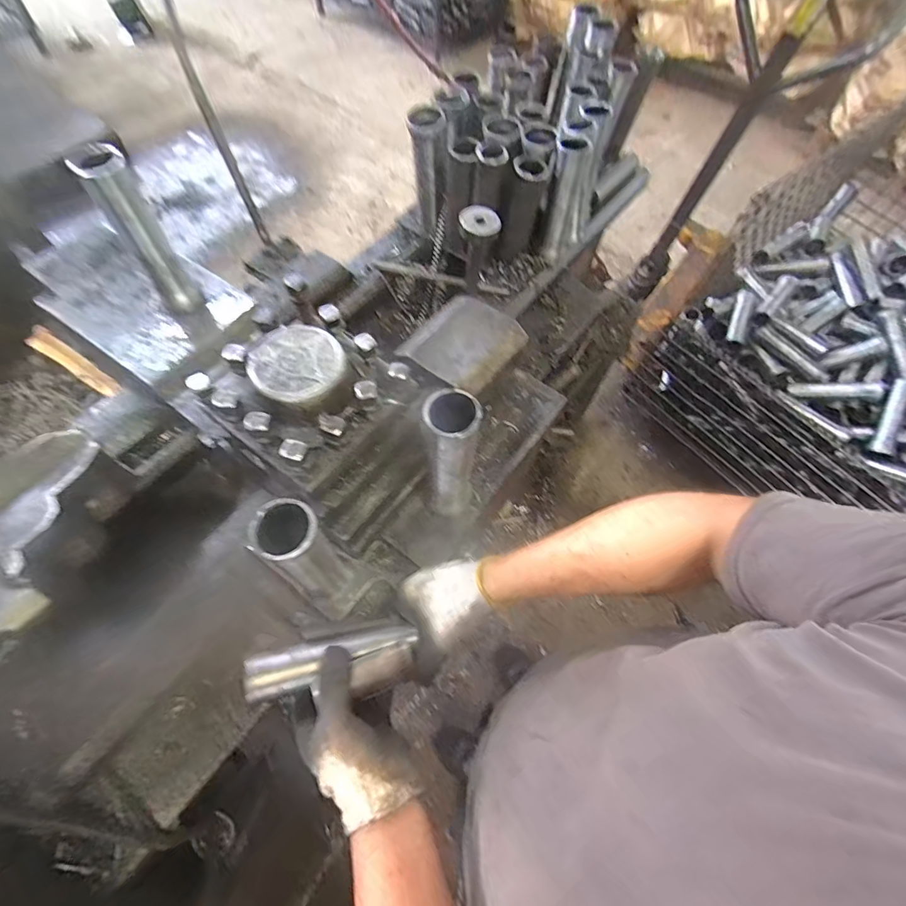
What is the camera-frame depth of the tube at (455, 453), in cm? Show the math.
Edge pixels: (456, 388), (437, 512)
True size parallel to the image plane: about 13.1 cm
Size in pixels = sqrt((456 - 437)^2 + (512 - 388)^2) = 125 px
Focal length: about 470 px
Distance from the camera = focal length * true size / size in pixels = 470 * 13.1 / 125 = 49.3 cm
